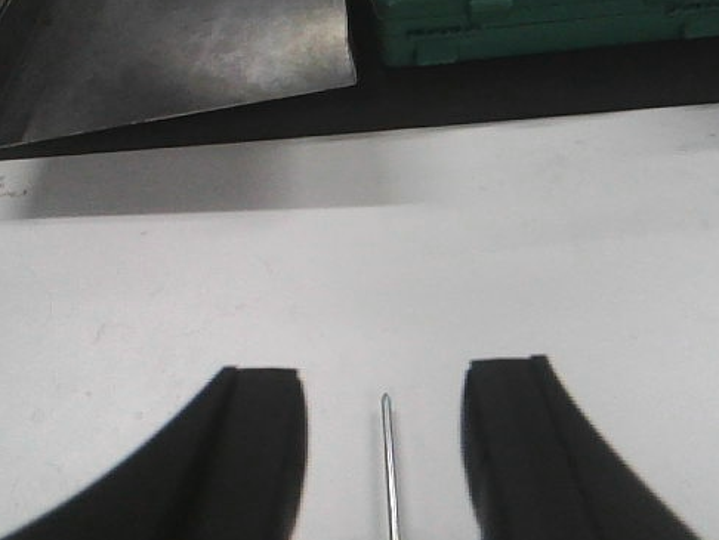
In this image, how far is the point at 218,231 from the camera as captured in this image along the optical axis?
570 millimetres

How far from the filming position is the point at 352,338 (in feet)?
1.623

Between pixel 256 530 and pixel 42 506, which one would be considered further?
pixel 42 506

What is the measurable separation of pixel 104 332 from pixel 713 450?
0.392m

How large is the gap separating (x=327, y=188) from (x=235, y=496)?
522 millimetres

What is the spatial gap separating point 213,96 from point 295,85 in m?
0.065

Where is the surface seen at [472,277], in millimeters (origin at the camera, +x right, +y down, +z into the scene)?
(82, 5, 526)

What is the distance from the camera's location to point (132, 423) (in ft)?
1.507

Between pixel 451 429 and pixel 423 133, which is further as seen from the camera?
pixel 423 133

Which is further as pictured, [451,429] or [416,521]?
[451,429]

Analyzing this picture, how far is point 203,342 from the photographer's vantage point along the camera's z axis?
0.498 meters

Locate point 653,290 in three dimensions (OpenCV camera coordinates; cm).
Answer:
(20.6, 1.5, 51.1)

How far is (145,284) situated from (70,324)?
0.183ft

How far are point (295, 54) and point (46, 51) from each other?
0.238 metres

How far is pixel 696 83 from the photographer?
654 millimetres

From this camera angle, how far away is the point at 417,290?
52.1 cm

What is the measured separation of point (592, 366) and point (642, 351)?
0.119 feet

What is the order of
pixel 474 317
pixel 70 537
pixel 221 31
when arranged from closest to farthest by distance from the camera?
pixel 70 537, pixel 474 317, pixel 221 31

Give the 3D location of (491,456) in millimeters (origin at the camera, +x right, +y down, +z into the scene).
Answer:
(16, 22, 89)

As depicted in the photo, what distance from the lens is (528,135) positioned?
0.635m

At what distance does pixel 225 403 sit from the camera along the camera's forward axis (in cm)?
10.0

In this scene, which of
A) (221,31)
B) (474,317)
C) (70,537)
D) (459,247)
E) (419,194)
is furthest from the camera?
(221,31)

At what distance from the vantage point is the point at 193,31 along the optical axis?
25.31 inches
